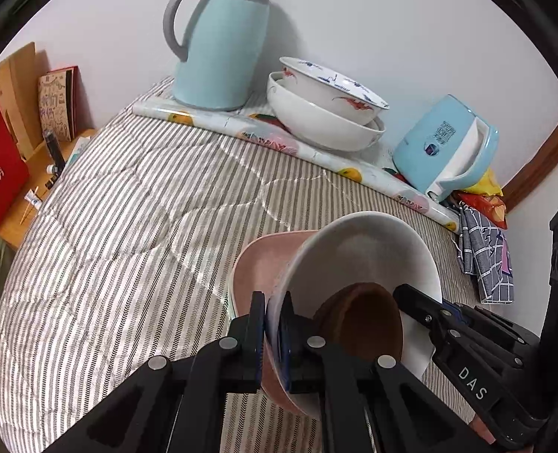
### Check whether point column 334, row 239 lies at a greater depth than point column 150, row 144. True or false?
false

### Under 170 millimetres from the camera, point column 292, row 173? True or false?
false

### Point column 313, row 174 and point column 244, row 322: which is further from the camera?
point column 313, row 174

